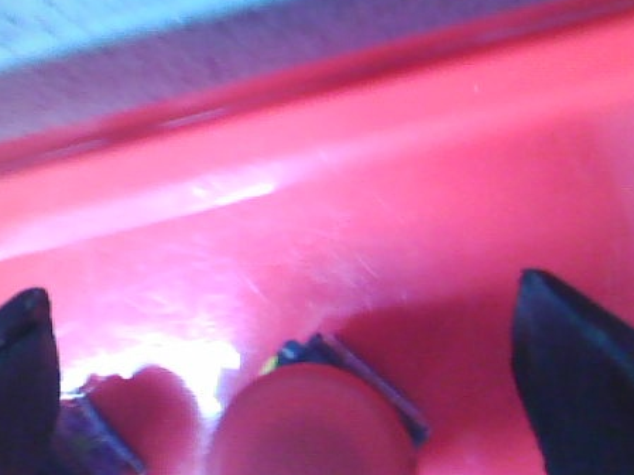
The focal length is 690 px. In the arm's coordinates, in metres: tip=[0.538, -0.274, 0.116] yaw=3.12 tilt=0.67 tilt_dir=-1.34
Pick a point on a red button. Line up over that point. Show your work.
Red button: pixel (311, 436)
Going straight down, the gripper lands at: (346, 336)
Gap right in the picture ≈ 0.002 m
Gap up in the picture ≈ -0.016 m
Picture right, in the arm's axes = (cos(yaw), sin(yaw)) = (cos(3.12), sin(3.12)) = (-1.000, 0.022)
Picture up, in the arm's axes = (-sin(yaw), cos(yaw)) = (-0.022, -1.000)
Move = gap right · picture right + gap up · picture up = 0.002 · (-1.000, 0.022) + (-0.016) · (-0.022, -1.000) = (-0.002, 0.016) m
New position = tip + move = (0.538, -0.274) + (-0.002, 0.016) = (0.536, -0.258) m
Distance to move = √((-0.002)² + 0.016²) = 0.016 m
Already lined up (within 0.02 m)? 0.016 < 0.02, so yes
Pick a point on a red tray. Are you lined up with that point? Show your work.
Red tray: pixel (396, 188)
Going straight down, the gripper lands at: (346, 336)
Gap right in the picture ≈ 0.016 m
Gap up in the picture ≈ 0.040 m
Picture right, in the arm's axes = (cos(yaw), sin(yaw)) = (cos(3.12), sin(3.12)) = (-1.000, 0.022)
Picture up, in the arm's axes = (-sin(yaw), cos(yaw)) = (-0.022, -1.000)
Move = gap right · picture right + gap up · picture up = 0.016 · (-1.000, 0.022) + 0.040 · (-0.022, -1.000) = (-0.017, -0.040) m
New position = tip + move = (0.538, -0.274) + (-0.017, -0.040) = (0.521, -0.314) m
Distance to move = √((-0.017)² + (-0.040)²) = 0.043 m
Lined up (within 0.02 m)? 0.043 ≥ 0.02, so no
